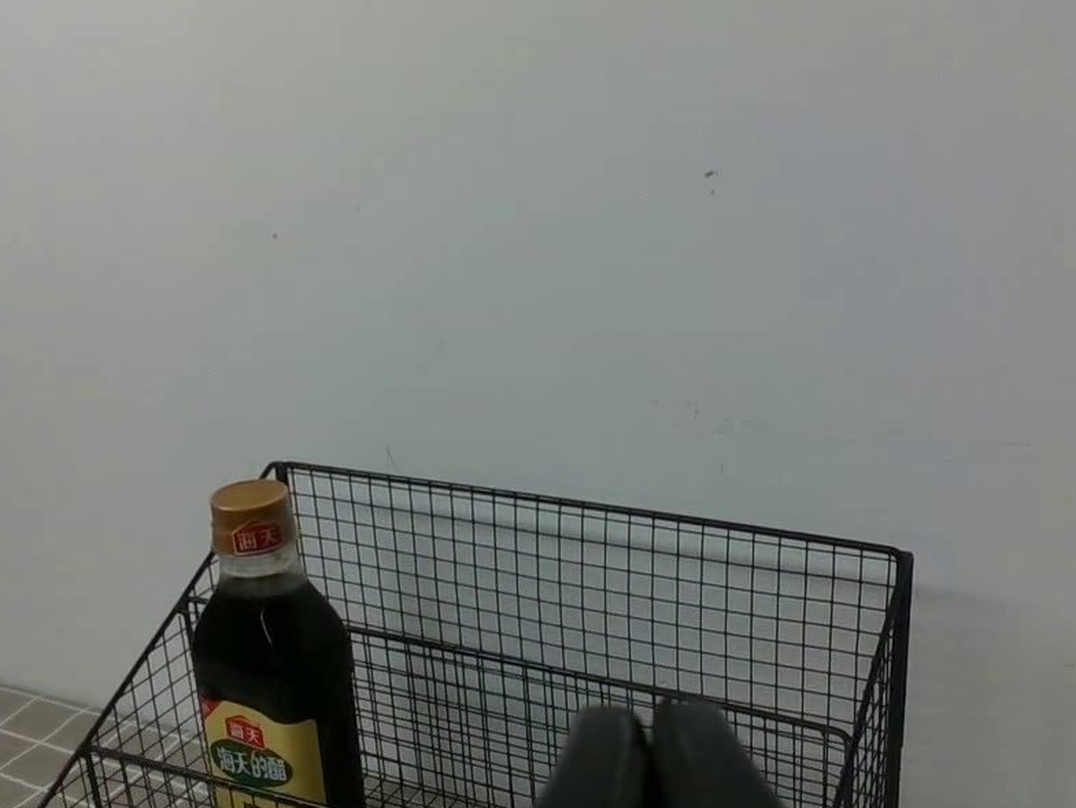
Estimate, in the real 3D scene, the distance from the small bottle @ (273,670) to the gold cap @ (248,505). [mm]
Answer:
76 millimetres.
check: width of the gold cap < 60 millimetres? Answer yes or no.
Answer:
Yes.
